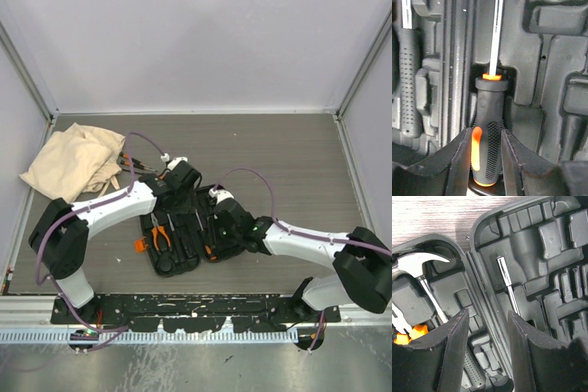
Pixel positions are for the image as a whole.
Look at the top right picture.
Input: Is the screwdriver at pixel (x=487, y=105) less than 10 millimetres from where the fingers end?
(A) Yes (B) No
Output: (B)
